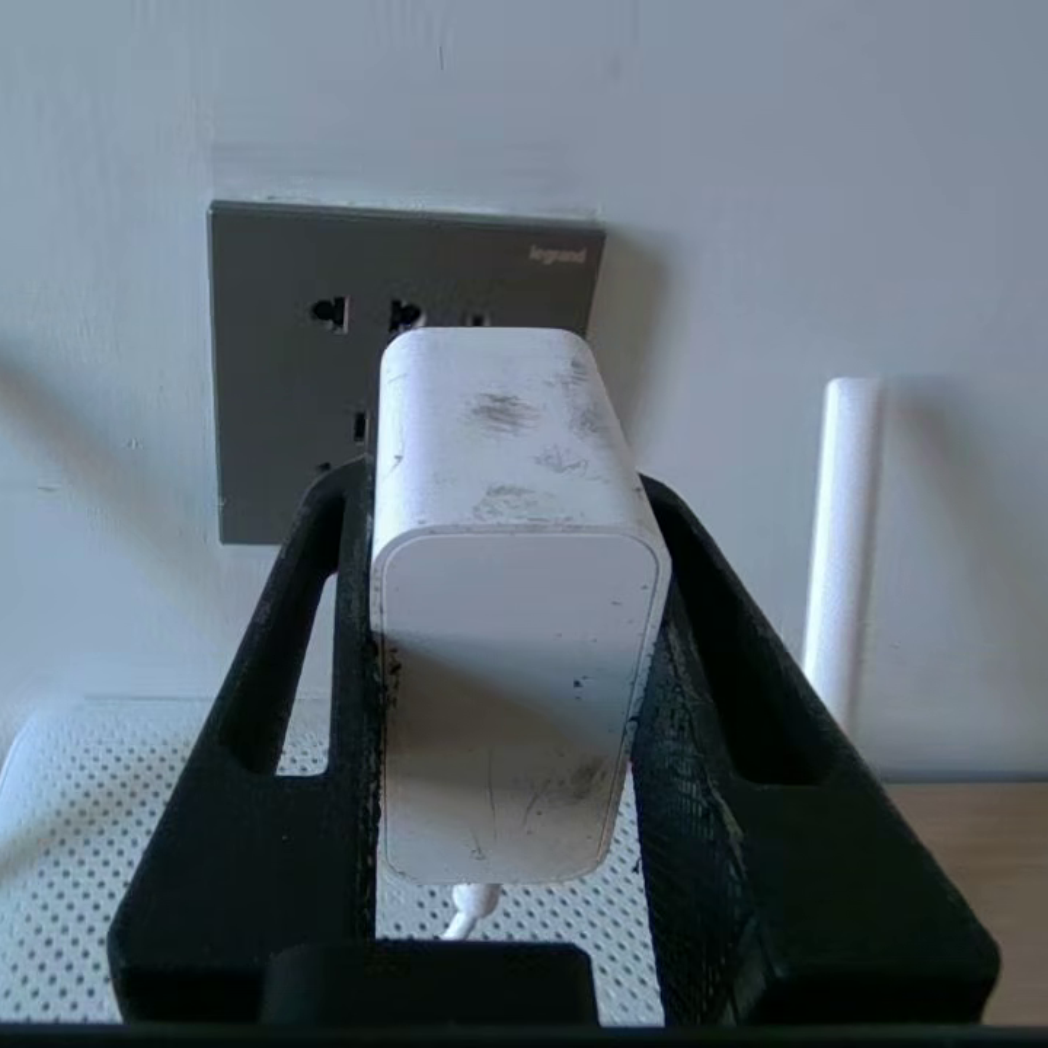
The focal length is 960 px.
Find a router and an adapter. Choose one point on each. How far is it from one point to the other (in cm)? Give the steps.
Router: at (61, 859), depth ≈ 25.2 cm
Adapter: at (513, 582), depth ≈ 9.3 cm
Offset across the image ≈ 13.1 cm
Depth offset = 25.2 − 9.3 = 15.9 cm
Straight-line distance = √(offset across the image² + depth offset²) = √(13.1² + 15.9²) = 20.6 cm
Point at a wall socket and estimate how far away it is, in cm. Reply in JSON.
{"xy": [294, 380], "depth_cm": 22.5}
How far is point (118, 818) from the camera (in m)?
0.262
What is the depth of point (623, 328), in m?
0.234
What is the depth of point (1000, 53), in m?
0.213
